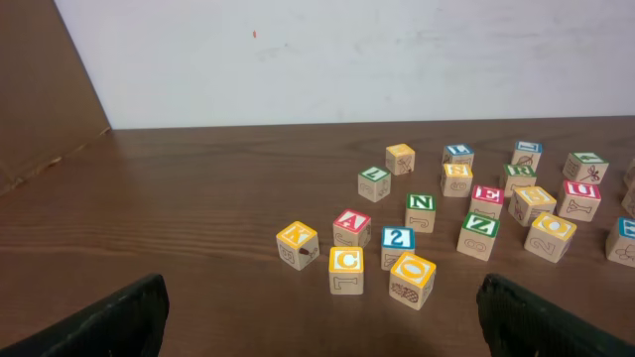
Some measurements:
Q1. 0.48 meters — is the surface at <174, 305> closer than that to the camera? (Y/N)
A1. Y

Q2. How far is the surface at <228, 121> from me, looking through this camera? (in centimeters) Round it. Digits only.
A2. 65

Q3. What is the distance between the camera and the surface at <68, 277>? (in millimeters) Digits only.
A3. 330

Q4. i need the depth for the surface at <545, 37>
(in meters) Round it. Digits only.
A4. 0.50

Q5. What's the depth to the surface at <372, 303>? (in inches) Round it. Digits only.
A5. 11

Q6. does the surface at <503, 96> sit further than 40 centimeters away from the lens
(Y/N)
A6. Y

